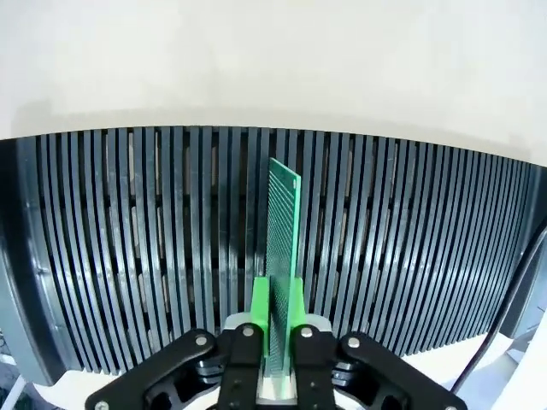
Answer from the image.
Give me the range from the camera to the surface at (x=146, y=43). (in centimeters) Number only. 15.8
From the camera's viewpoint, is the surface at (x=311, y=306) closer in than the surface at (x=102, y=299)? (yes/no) No.
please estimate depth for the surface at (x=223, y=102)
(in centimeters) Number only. 17.7
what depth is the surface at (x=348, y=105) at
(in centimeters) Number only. 19.0
